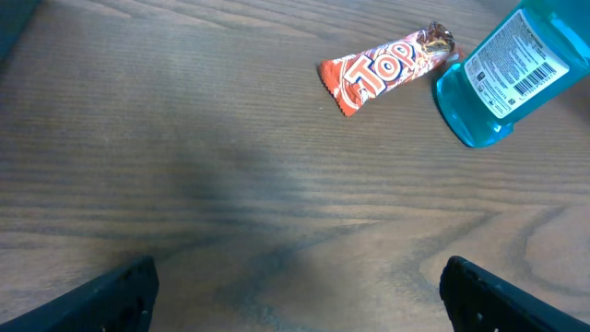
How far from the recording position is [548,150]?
300 mm

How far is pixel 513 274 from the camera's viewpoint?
22.3 centimetres

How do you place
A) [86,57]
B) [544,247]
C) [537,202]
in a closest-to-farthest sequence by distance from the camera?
1. [86,57]
2. [544,247]
3. [537,202]

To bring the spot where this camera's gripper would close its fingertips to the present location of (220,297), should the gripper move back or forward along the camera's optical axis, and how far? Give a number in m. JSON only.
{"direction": "forward", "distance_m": 0.071}

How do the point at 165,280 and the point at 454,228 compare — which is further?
the point at 454,228

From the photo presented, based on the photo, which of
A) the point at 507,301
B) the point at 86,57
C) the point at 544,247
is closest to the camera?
the point at 507,301

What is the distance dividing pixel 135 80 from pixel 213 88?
0.054 meters

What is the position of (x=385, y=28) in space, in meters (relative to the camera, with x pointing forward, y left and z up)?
(0.322, -0.096, 0.150)

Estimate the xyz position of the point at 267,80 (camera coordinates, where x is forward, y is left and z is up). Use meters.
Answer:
(0.245, 0.024, 0.070)

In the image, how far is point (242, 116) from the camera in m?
0.223

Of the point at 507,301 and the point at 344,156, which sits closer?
the point at 507,301

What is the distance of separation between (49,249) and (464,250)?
0.264 m

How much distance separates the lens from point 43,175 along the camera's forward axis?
0.170 meters

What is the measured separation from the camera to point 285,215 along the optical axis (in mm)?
198

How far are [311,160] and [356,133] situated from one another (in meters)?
0.050

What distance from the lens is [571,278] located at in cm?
23.5

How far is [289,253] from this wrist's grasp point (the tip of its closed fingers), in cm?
9.5

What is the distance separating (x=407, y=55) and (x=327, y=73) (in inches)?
3.21

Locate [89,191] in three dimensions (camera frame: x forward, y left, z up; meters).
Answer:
(0.173, 0.121, -0.014)

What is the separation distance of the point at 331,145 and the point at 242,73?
92 mm

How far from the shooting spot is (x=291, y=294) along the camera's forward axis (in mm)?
177

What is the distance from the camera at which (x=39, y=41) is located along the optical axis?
20.8 cm

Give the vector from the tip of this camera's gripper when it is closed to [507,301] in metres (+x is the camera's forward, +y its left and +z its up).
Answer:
(-0.029, -0.048, 0.004)

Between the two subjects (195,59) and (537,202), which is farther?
(537,202)

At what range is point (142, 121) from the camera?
0.201 metres

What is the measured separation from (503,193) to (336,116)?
0.530ft

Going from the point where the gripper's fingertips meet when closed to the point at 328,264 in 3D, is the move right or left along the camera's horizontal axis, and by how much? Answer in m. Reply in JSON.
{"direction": "right", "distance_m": 0.021}
